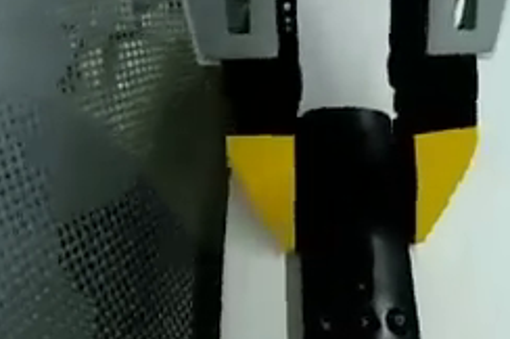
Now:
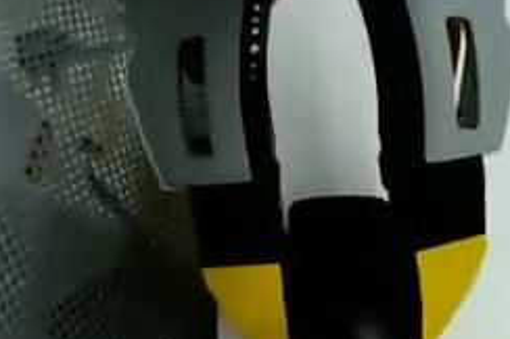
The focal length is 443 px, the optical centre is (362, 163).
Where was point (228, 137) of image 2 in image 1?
[264, 17]
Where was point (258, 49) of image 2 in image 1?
out of view
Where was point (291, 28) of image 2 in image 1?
out of view
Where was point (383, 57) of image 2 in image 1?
out of view
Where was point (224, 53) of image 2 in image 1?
out of view
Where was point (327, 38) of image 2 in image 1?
out of view
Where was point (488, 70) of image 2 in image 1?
out of view
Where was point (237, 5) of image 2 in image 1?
out of view
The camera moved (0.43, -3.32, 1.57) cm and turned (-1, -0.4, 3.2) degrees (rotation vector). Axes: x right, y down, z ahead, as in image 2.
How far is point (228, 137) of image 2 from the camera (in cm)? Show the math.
Same point in image 1: (264, 17)
Lens distortion: too large to triangulate
Depth by eye ≈ 10.2 cm
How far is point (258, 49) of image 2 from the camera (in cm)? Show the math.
Same point in image 1: out of view, so can't triangulate
Depth by eye ≈ 10.2 cm
